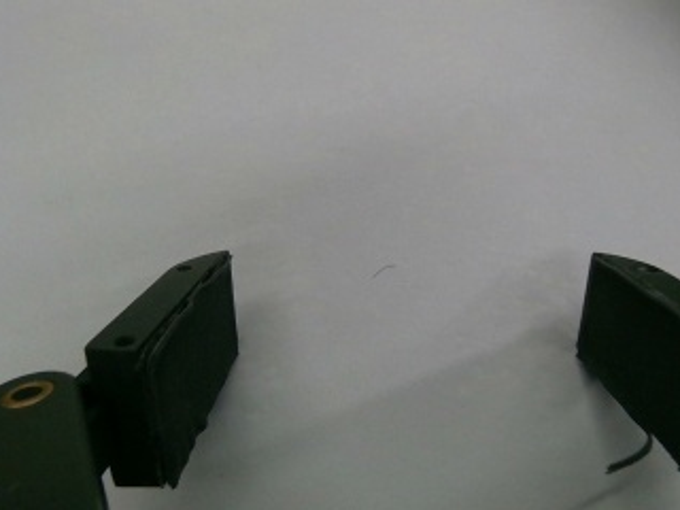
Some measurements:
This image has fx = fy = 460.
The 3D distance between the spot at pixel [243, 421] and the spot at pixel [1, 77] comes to 13.5 centimeters.
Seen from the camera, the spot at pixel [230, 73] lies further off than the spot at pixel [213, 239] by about 2.7 centimeters.
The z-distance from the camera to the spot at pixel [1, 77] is 15.0 centimeters.
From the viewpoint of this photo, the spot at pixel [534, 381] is 9.7 centimeters away.
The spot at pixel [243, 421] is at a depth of 9.8 centimeters.
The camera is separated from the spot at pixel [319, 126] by 13.3 centimeters.
